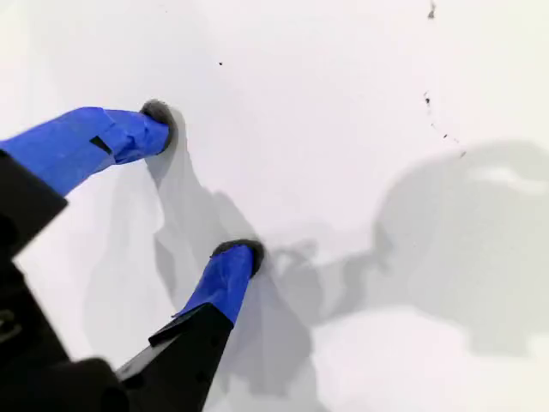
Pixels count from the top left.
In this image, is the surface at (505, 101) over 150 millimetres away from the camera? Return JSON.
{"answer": false}
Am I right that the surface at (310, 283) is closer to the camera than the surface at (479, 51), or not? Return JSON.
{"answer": false}
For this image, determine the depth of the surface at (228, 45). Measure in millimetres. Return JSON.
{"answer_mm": 126}
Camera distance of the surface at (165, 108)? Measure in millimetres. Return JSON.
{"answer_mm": 142}
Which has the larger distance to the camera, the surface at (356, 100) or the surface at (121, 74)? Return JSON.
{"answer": "surface at (121, 74)"}
